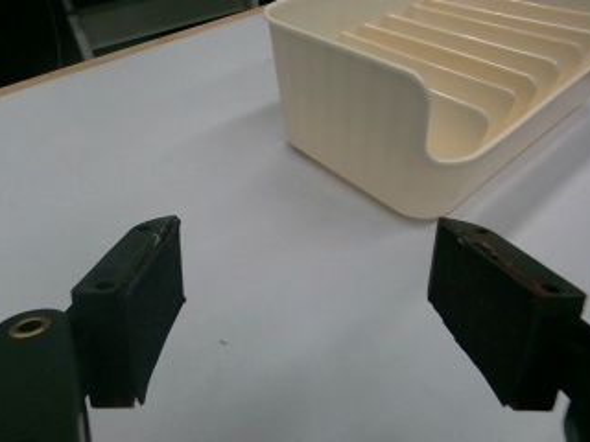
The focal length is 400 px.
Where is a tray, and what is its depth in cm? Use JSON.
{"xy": [384, 115], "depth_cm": 19.8}
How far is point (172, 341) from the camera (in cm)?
18.8
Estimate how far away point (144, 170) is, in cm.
28.4
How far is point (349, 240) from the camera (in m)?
0.23
